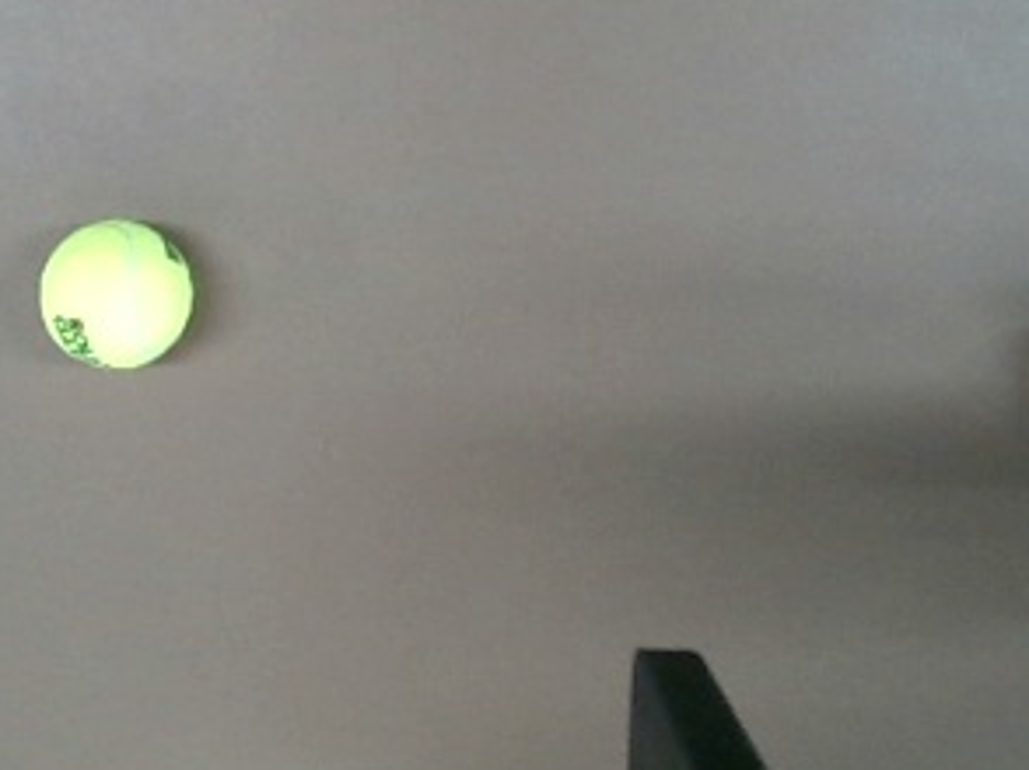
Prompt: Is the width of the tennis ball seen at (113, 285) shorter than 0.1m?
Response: Yes

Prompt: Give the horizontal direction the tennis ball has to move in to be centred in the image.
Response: Right

